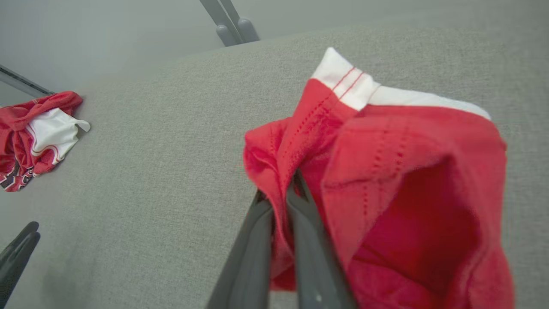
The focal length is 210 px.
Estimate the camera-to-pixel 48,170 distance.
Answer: The estimated depth of pixel 48,170 from the camera is 37.4cm.
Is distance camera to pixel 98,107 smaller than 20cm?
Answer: No
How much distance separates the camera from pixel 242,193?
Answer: The z-distance from the camera to pixel 242,193 is 21.5cm.
